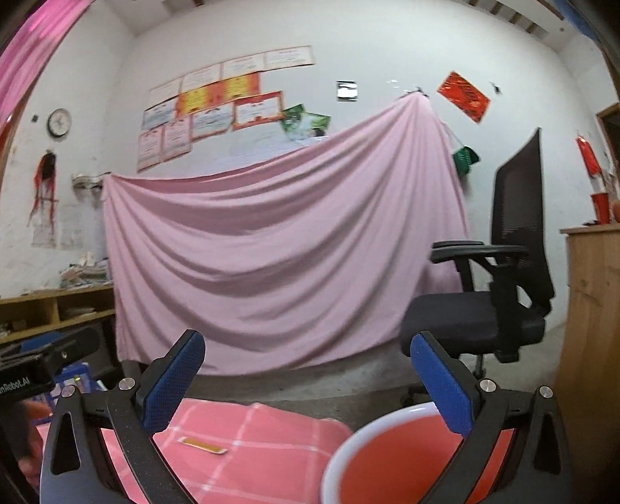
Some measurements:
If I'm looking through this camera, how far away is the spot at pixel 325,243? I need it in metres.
1.019 metres
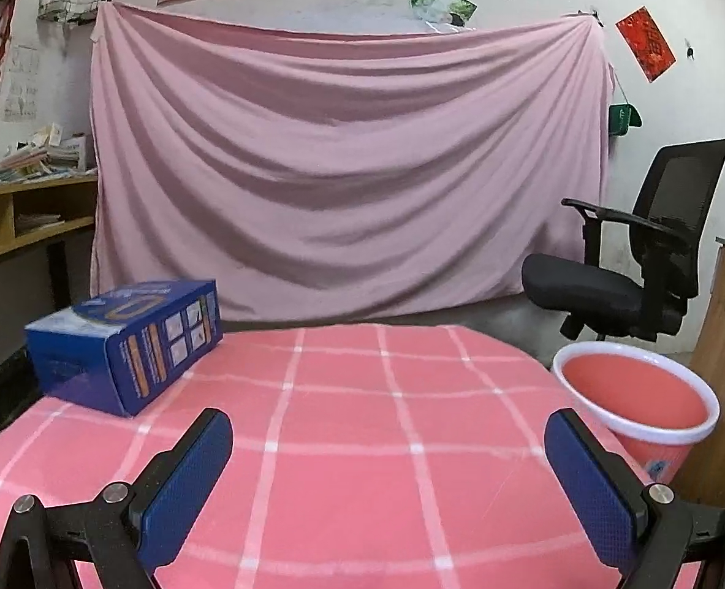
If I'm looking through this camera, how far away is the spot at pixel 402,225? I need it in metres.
1.181 metres
